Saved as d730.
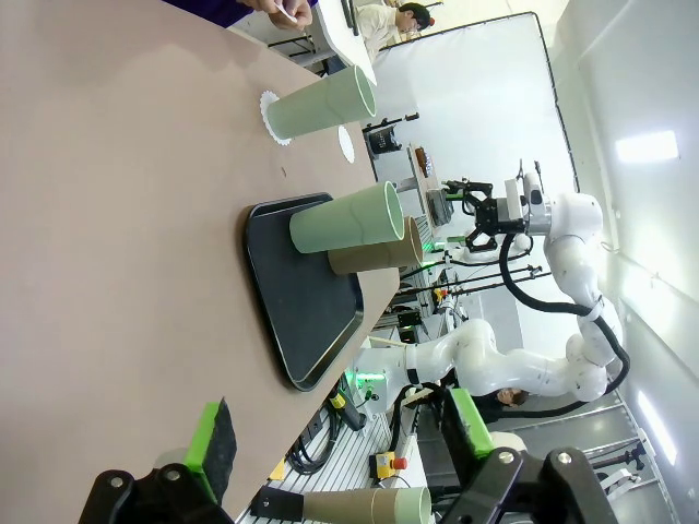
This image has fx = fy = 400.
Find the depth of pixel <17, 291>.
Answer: 0.20 metres.
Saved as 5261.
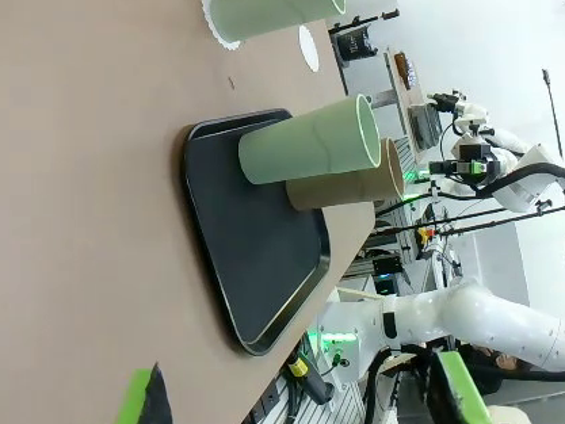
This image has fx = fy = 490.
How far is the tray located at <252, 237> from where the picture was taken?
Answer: 0.59 metres.
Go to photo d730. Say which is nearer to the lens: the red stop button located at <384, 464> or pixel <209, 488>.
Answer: Pixel <209, 488>.
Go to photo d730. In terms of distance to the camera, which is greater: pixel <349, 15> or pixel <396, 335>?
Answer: Pixel <396, 335>.
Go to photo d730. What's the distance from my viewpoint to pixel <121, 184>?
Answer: 0.31 metres.
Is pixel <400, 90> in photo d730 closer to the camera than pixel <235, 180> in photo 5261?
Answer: Nope.
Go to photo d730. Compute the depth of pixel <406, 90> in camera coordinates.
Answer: 3.24 metres.
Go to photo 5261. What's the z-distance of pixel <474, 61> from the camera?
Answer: 3.16 metres.
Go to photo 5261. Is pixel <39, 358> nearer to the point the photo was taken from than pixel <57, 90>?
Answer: Yep.
